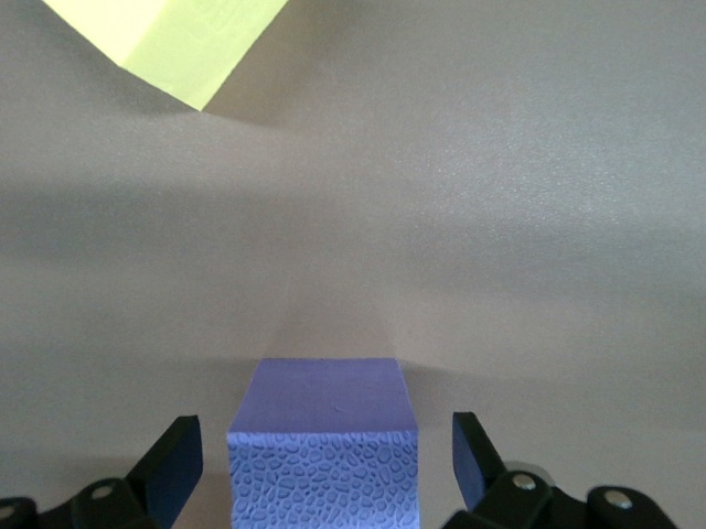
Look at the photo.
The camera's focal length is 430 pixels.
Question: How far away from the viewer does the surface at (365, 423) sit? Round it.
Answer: Approx. 0.13 m

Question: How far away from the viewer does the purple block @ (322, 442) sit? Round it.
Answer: Approx. 0.13 m

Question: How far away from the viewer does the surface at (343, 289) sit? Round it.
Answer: Approx. 0.18 m

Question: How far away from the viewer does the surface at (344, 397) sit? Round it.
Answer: Approx. 0.15 m

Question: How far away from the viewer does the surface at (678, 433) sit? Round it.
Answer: Approx. 0.20 m

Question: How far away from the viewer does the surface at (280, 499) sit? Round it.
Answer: Approx. 0.13 m

